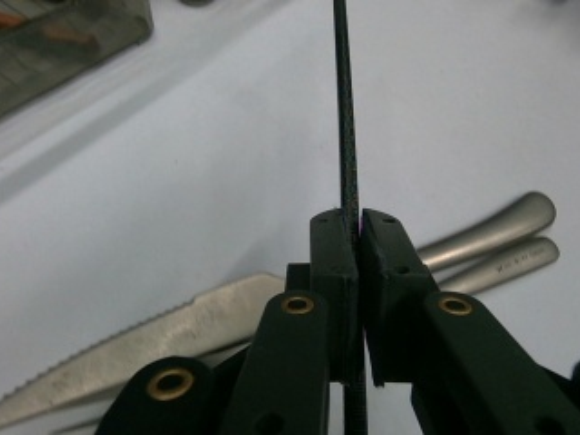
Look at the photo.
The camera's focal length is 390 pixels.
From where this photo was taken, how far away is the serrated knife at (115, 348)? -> 5 inches
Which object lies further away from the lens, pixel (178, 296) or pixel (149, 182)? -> pixel (149, 182)
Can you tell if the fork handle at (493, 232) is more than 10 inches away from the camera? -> nope
